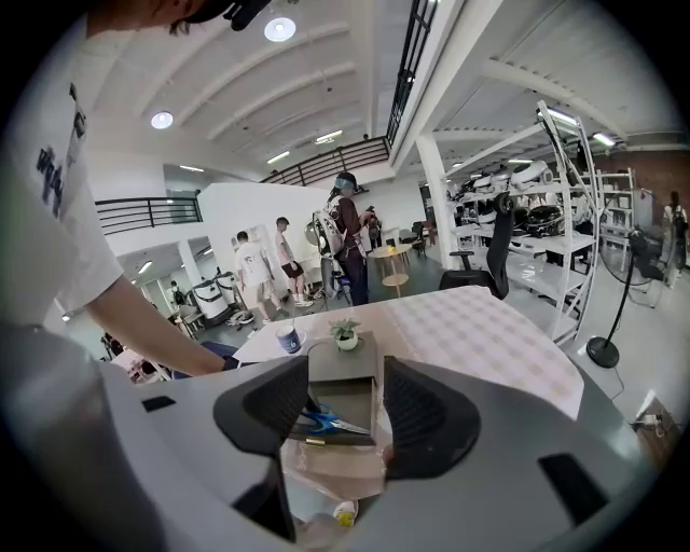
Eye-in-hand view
Q: camera to the box at [343, 390] distance pls
Answer in m.
A: 0.37 metres.
Q: Compute the norm of the vector from point [208, 319] to point [425, 312]. Answer in m.
A: 4.24 metres.
